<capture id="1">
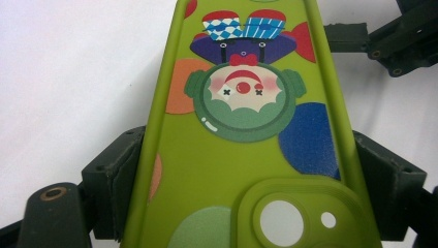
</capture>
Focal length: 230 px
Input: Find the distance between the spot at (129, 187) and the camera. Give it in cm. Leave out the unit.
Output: 7.1
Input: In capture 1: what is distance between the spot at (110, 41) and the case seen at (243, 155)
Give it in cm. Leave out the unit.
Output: 18.1
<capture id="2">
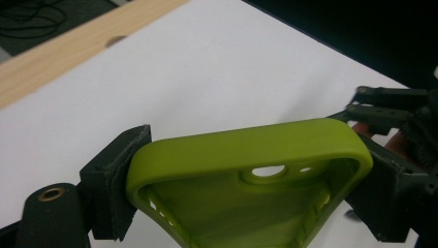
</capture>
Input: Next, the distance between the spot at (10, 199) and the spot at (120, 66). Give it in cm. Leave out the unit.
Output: 20.4
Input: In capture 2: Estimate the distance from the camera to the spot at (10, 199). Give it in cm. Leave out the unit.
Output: 22.0
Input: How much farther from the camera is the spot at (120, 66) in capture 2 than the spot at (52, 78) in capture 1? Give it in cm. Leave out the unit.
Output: 15.0
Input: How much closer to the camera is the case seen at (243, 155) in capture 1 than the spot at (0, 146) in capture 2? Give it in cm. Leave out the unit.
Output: 17.1
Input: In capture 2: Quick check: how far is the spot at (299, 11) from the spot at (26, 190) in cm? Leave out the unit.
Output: 73.5
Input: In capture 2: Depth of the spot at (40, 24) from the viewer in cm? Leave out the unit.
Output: 130.4
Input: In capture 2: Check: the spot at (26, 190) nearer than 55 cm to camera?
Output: Yes
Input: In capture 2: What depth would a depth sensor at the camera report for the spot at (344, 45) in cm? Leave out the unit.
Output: 66.1
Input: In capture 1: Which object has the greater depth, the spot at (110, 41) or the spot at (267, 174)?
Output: spot at (110, 41)
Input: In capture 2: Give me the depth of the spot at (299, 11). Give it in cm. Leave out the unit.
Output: 66.3
